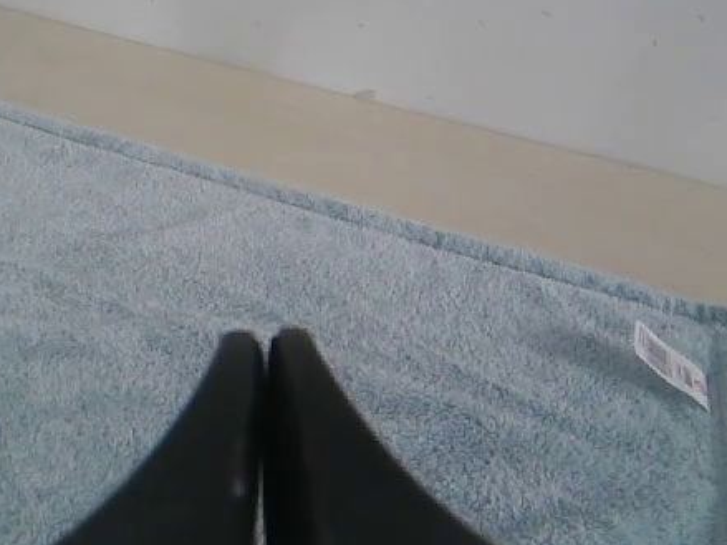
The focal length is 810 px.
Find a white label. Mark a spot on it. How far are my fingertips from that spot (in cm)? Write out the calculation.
Where the fingertips would meet: pixel (269, 387), depth ~ 12.0 cm
White label: pixel (661, 358), depth ~ 41.2 cm
Ahead = object depth - fingertip depth = 41.2 - 12.0 = 29.2 cm
Right of the fingertips ~ 19.5 cm
Down from the fingertips ~ 6.2 cm
Distance = sqrt(ahead**2 + right**2 + down**2) = sqrt(29.2**2 + 19.5**2 + 6.2**2) = 35.7 cm
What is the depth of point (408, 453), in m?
0.36
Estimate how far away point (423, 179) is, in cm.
58.7
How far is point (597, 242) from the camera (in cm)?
53.1
